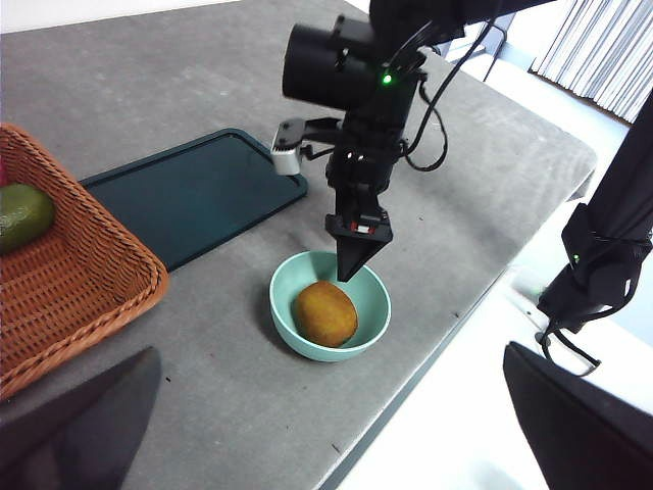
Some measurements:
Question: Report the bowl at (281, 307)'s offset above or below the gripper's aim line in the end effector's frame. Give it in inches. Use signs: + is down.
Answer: 6.0

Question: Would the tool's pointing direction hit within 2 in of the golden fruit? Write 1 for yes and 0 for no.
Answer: 0

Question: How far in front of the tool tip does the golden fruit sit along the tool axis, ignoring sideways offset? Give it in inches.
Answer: 11.4

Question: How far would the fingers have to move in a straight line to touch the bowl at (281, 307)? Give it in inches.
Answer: 13.8

